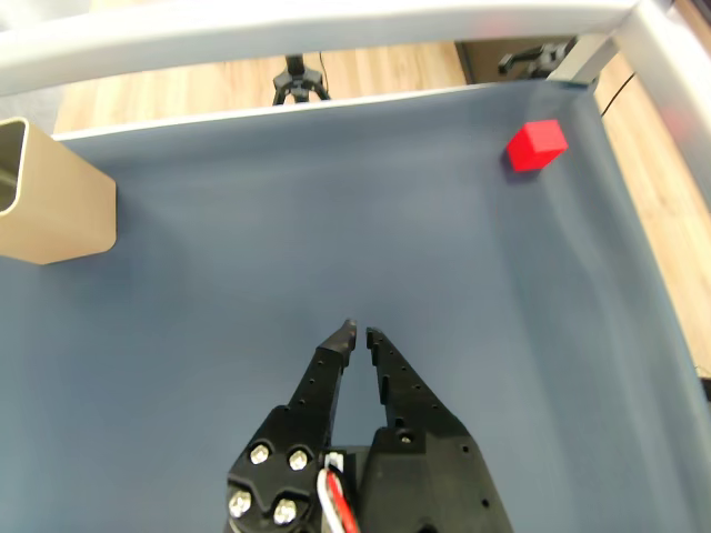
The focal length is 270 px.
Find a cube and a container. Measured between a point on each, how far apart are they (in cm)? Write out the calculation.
Cube: at (537, 144), depth ≈ 25.8 cm
Container: at (52, 197), depth ≈ 20.3 cm
Offset across the image ≈ 40.7 cm
Depth offset = 25.8 - 20.3 = 5.5 cm
Distance = sqrt(offset across the image^2 + depth offset^2) = sqrt(40.7^2 + 5.5^2) = 41.1 cm
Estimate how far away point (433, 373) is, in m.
0.234
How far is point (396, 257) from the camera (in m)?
0.257
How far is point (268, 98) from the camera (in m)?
1.370
